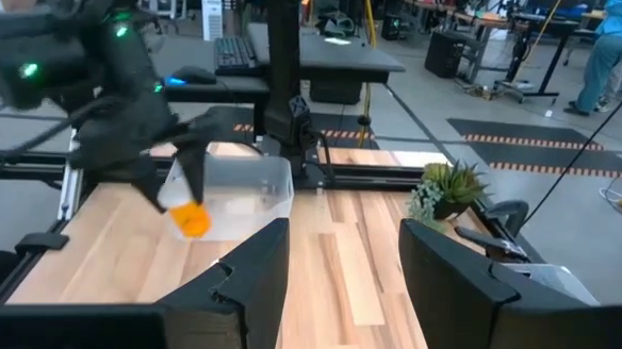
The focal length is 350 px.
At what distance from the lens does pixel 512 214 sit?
0.66 m

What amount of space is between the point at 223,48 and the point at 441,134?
2496 millimetres

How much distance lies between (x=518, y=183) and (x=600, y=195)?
0.65 metres

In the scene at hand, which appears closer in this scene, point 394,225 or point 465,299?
point 465,299

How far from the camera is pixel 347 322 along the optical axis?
1.458ft

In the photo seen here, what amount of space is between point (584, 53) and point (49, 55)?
6.94 meters

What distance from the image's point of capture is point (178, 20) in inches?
172.03

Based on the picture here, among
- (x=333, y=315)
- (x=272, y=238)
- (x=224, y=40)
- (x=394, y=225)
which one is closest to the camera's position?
(x=272, y=238)

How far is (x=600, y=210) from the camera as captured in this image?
240.9cm

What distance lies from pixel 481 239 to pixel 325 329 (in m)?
0.26

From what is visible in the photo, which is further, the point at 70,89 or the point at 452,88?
the point at 452,88

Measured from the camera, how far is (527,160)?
9.637 feet

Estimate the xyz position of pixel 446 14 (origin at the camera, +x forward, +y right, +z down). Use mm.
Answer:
(5282, 2106, -2485)

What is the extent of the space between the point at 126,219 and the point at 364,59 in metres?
0.86

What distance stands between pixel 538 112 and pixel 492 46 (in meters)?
1.49

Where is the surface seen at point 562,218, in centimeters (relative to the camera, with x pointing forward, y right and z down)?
(227.8, 169.4, 29.7)

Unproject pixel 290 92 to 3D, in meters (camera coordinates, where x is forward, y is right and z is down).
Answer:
(0.588, -0.035, -0.140)

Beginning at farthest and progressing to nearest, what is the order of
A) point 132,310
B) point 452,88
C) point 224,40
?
point 452,88, point 224,40, point 132,310

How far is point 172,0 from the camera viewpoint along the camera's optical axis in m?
4.36

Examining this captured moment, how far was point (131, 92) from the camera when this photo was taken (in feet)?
1.09

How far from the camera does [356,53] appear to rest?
116.3 cm

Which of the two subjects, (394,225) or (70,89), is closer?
(70,89)

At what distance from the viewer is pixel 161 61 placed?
3.727ft
